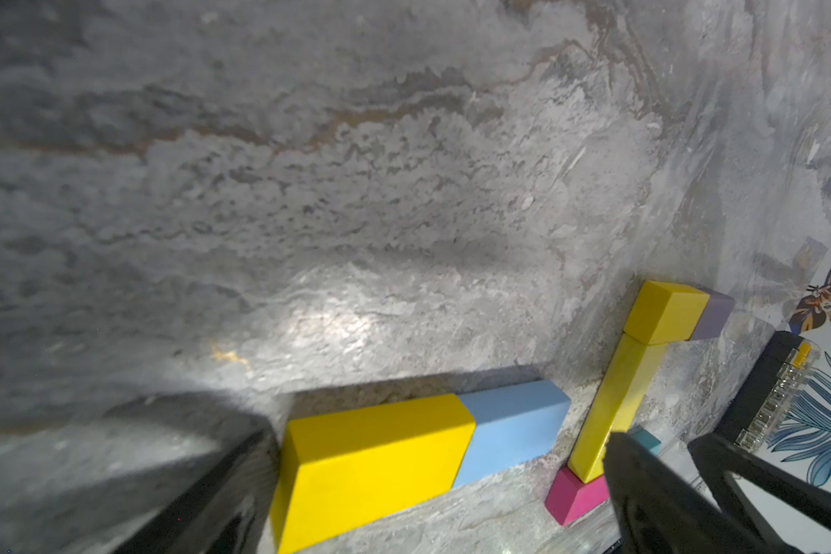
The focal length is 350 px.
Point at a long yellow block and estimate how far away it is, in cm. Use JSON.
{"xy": [369, 460], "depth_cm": 9.9}
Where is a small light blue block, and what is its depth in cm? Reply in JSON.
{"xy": [518, 413], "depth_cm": 13.6}
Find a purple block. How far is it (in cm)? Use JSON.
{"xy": [719, 306], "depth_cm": 23.5}
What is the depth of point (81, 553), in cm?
7.9
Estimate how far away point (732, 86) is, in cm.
17.0
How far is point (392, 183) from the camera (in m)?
0.089
